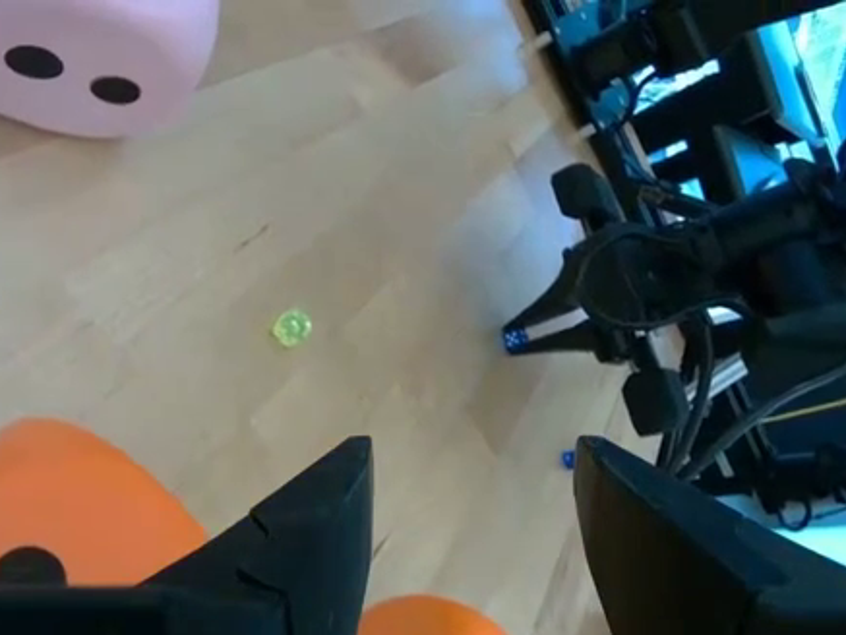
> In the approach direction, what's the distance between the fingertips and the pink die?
Around 6 inches.
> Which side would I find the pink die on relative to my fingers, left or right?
Left.
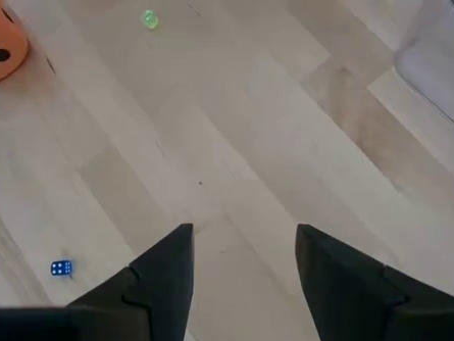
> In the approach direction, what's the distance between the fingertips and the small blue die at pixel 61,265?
Around 7 inches.
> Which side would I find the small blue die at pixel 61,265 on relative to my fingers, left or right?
Left.
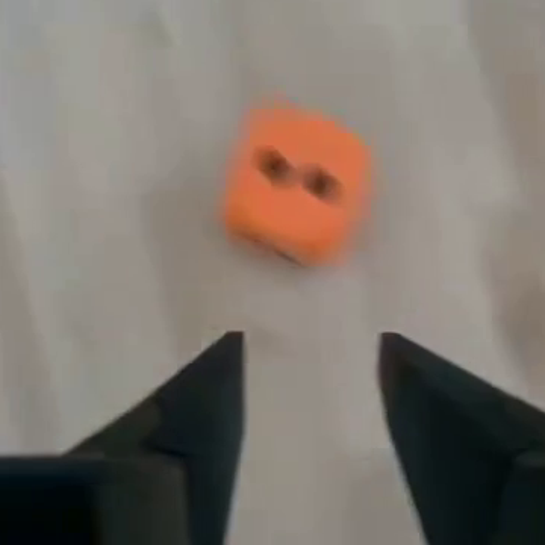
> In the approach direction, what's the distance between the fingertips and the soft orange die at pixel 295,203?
Around 8 inches.
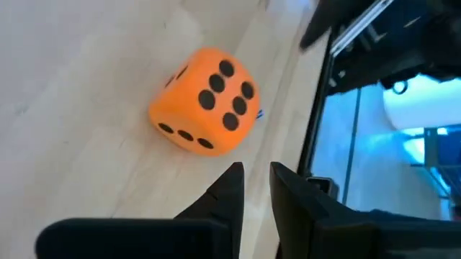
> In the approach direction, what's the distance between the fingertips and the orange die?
Around 3 inches.
